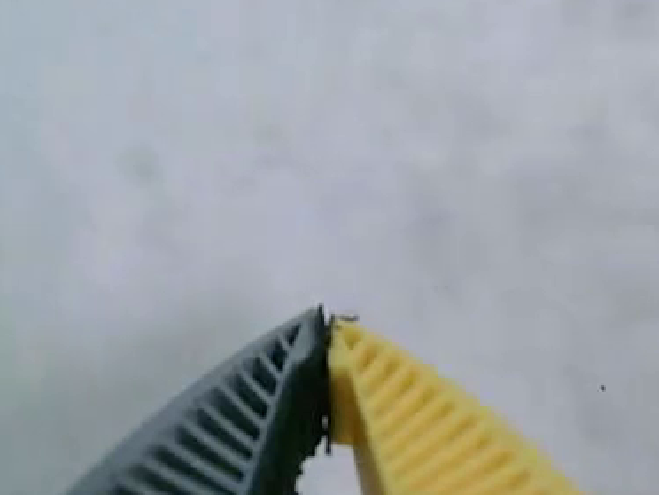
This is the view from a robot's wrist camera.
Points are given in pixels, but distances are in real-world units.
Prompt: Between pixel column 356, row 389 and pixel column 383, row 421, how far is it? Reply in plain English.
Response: I get 0.8 cm.

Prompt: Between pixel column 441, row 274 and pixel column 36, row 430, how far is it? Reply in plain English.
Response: I get 8.6 cm.

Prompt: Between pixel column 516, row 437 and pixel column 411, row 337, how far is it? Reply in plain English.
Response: I get 6.2 cm.

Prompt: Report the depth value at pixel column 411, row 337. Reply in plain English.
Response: Maybe 16.1 cm.

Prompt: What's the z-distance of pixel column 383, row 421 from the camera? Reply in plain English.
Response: Looks like 10.7 cm.

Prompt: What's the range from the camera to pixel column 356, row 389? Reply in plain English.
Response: Looks like 11.3 cm.

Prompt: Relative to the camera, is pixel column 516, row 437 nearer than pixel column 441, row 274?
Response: yes

